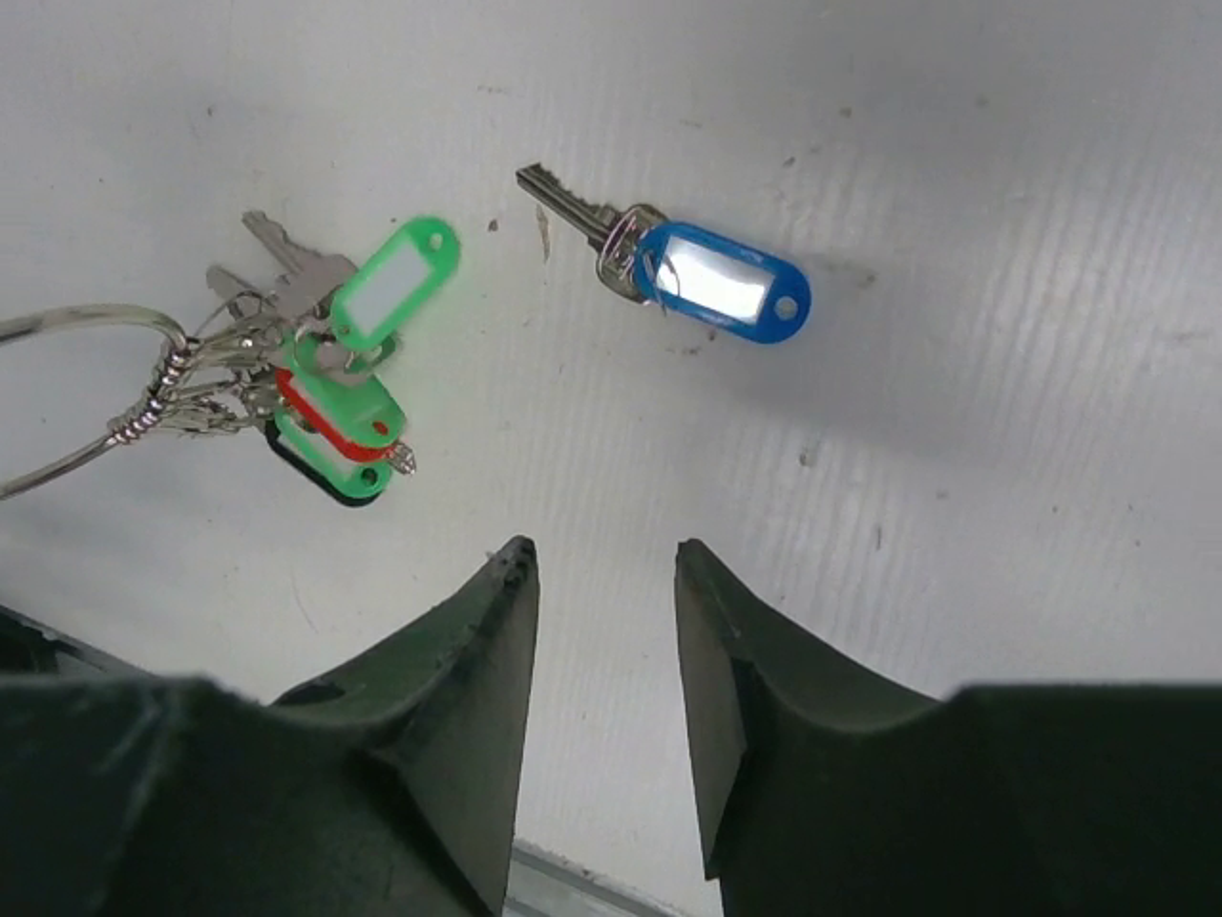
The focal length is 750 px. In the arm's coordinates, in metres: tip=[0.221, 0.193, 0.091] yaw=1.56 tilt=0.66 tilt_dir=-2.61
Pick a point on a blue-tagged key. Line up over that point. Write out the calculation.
Blue-tagged key: pixel (716, 281)
Going straight down, the gripper lands at: (705, 448)
Error right in the picture ≈ 0.001 m
Error up in the picture ≈ 0.047 m
Picture right, in the arm's axes = (cos(yaw), sin(yaw)) = (cos(1.56), sin(1.56)) = (0.011, 1.000)
Picture up, in the arm's axes = (-sin(yaw), cos(yaw)) = (-1.000, 0.011)
Move = error right · picture right + error up · picture up = 0.001 · (0.011, 1.000) + 0.047 · (-1.000, 0.011) = (-0.047, 0.002) m
Goal = tip + move = (0.221, 0.193) + (-0.047, 0.002) = (0.174, 0.195) m
Distance to move = √((-0.047)² + 0.002²) = 0.047 m
Lined up already (within 0.02 m)? 0.047 ≥ 0.02, so no
